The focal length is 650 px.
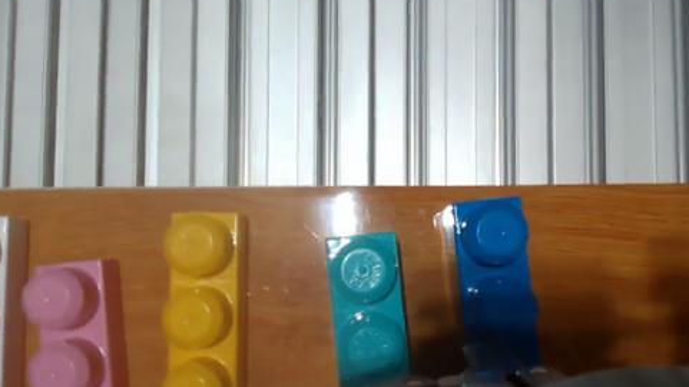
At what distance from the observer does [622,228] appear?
313 millimetres

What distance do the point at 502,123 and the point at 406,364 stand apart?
0.132 m

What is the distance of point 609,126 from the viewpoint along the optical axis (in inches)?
12.60

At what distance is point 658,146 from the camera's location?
1.043ft

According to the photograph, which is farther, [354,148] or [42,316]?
[354,148]

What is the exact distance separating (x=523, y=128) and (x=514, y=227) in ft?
0.258

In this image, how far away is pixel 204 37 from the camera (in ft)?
1.099

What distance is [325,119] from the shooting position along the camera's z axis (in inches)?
12.89

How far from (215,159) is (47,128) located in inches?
3.34

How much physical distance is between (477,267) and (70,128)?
0.696 feet

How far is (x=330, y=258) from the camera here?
277 mm

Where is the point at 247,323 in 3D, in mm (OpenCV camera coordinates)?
(-47, 63, 317)

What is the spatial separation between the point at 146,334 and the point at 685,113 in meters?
0.288

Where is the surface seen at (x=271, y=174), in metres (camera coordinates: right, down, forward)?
(-0.036, -0.010, 0.326)

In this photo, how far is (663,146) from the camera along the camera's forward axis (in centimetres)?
31.8

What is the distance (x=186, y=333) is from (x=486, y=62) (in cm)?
19.3

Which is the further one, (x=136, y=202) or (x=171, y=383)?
(x=136, y=202)

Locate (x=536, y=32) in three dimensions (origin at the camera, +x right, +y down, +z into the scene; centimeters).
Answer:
(9.7, -8.1, 32.6)

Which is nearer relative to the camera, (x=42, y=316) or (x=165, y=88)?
(x=42, y=316)

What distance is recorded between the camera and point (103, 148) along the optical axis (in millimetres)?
332

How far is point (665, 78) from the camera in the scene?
0.321m
